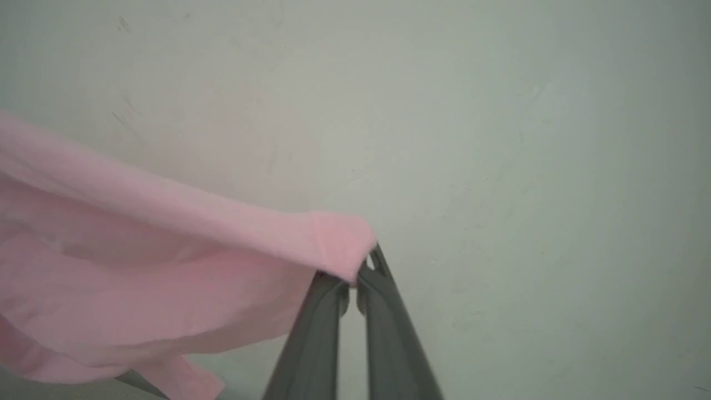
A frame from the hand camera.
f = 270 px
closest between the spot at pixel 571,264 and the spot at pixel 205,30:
The spot at pixel 205,30.
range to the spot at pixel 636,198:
25.1 cm.
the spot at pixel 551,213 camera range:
26.7 cm.
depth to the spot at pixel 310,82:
24.2 cm.
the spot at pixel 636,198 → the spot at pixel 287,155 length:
33.9 cm.
